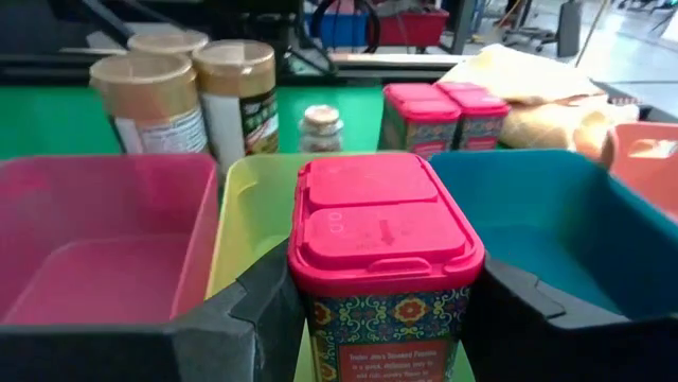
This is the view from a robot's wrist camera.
How far away does the tiny jar at 319,127 sit from the point where this was shot in cm? Round it. Reply in plain English. It's roughly 29cm from the lens.
Would you say point 541,46 lies more than 500cm from where the camera is? no
Which one is closer to the lens, point 585,262 or point 293,117, in this image? Reply in plain English. Point 585,262, by the look of it.
